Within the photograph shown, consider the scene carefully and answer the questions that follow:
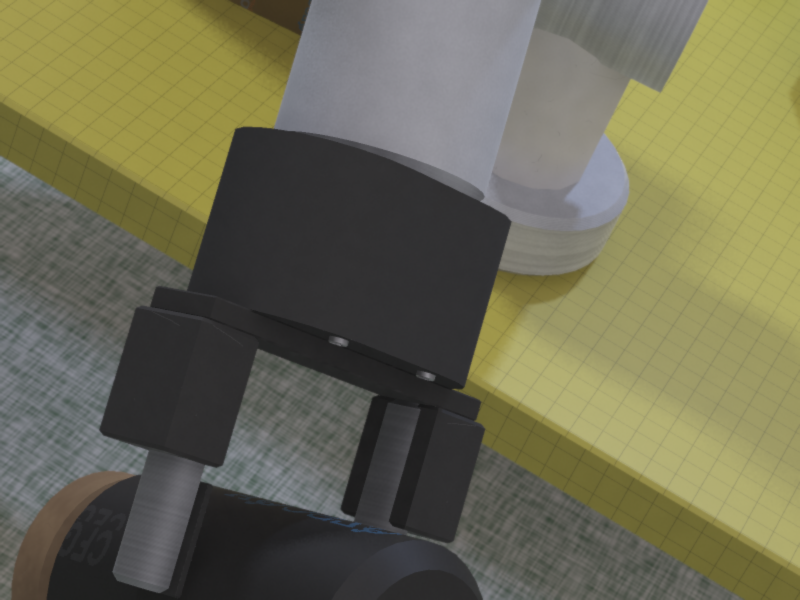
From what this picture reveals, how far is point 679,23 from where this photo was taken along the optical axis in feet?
3.64

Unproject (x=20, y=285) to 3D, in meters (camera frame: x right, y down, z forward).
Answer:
(-0.326, -0.012, 2.255)

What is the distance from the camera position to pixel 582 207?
46.88 inches

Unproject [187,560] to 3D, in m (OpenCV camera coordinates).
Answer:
(-0.052, 0.064, 0.641)

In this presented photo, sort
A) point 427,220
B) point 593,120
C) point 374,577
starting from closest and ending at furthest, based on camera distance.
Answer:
point 374,577 < point 427,220 < point 593,120

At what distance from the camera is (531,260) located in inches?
46.69

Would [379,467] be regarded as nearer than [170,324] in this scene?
No

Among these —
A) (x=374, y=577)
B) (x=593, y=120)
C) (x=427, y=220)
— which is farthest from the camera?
(x=593, y=120)

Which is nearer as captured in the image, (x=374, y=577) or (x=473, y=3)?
(x=374, y=577)

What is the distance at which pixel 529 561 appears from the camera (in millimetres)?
2217

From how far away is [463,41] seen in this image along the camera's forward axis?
2.170 feet

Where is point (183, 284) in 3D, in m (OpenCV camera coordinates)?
(-0.193, -0.014, 2.333)

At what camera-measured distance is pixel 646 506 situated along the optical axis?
1.12 m

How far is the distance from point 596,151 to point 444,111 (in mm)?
577

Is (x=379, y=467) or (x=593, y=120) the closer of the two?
(x=379, y=467)

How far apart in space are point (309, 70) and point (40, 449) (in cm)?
148.0

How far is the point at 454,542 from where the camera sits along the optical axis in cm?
220.2

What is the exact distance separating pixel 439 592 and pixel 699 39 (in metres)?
0.83

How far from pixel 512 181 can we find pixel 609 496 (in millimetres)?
155

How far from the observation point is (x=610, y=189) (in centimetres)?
121.0

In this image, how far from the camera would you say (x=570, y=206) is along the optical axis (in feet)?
3.90

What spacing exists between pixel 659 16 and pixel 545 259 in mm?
135

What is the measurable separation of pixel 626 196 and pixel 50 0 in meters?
0.28
